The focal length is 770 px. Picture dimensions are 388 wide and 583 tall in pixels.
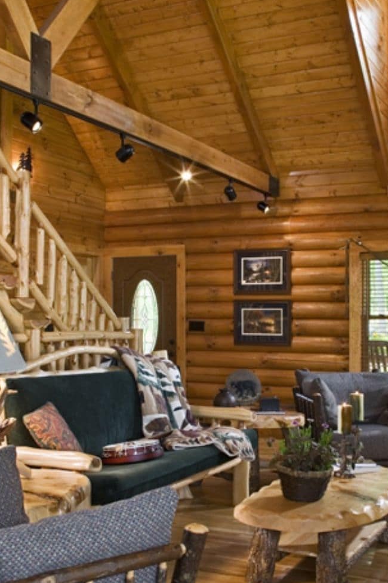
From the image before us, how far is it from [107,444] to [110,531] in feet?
10.7

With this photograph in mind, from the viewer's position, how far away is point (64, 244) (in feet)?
23.4

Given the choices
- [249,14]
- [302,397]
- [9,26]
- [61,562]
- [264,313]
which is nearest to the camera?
[61,562]

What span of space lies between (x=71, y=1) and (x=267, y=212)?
441 cm

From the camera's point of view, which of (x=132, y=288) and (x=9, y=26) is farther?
(x=132, y=288)

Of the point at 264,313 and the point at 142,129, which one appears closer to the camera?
the point at 142,129

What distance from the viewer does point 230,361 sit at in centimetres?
973

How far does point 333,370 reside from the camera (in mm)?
9199

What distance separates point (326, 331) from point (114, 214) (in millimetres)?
3406

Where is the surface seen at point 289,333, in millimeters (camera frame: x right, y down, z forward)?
(1186, 518, 9450)

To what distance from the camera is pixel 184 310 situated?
10.1 m

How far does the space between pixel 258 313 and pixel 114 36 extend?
12.2 ft

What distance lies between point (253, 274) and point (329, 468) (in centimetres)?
570

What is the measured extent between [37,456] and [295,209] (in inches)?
233

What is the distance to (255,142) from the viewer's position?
8992 mm

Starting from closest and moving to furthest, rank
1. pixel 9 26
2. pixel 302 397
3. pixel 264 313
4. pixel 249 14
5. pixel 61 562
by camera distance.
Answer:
pixel 61 562 < pixel 9 26 < pixel 302 397 < pixel 249 14 < pixel 264 313

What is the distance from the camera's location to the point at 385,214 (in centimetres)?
896

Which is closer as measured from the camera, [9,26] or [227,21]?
[9,26]

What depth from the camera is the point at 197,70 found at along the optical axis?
27.9ft

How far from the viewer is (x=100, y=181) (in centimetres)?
1054

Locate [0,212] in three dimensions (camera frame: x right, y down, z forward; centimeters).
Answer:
(-164, -67, 652)

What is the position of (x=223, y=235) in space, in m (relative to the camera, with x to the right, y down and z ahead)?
(0.38, -0.73, 9.88)

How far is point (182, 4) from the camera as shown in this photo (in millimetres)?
7894
